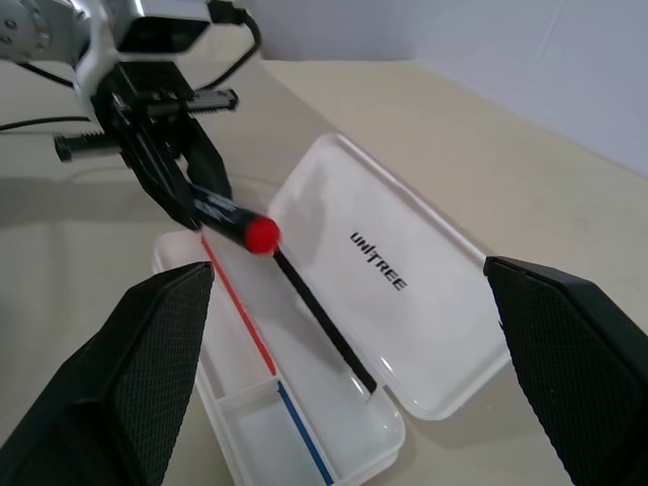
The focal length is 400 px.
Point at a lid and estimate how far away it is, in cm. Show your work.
Pixel: (397, 278)
Edges: (337, 326), (443, 219)
Size in pixels = √((443 − 337)² + (326 − 219)²) = 151 px
Physical size ≈ 9.5 cm
Depth = focal length × physical size / size in pixels = 400 × 9.5 / 151 = 25.2 cm
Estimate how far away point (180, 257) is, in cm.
28.6
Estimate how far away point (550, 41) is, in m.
0.65
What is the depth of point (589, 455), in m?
0.06
